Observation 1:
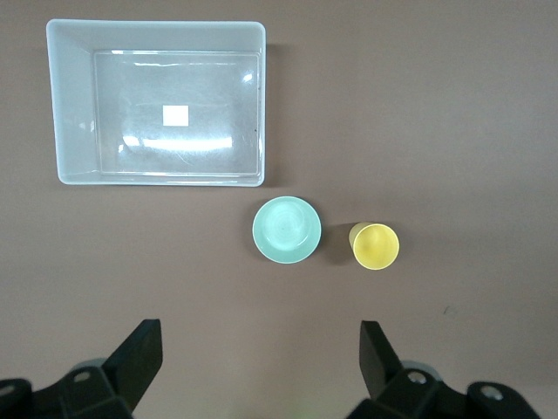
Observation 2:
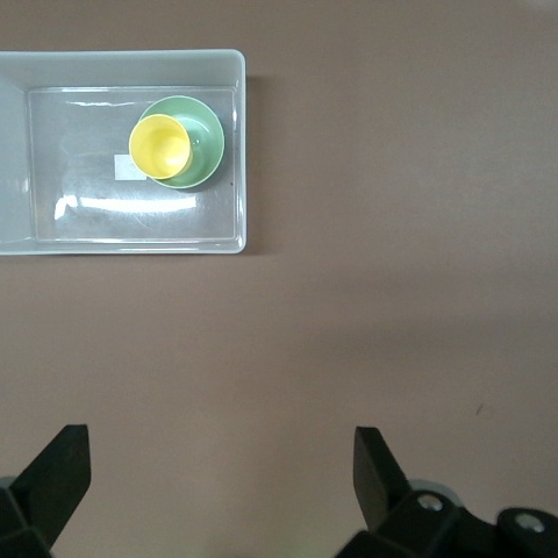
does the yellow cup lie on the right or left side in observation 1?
right
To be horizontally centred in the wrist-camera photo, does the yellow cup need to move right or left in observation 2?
right
